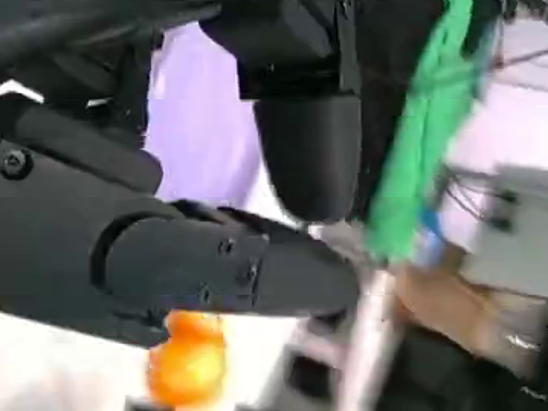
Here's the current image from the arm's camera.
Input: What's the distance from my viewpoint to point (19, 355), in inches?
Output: About 12.4 inches from the camera.
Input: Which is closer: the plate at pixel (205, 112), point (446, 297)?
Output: The plate at pixel (205, 112), by the look of it.
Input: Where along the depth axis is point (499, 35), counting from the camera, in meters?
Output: Maybe 1.553 meters.
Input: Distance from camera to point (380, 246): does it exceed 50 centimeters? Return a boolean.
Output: true
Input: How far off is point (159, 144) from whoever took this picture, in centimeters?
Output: I'd say 37.2 centimeters.
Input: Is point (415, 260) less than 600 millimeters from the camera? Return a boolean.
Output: false
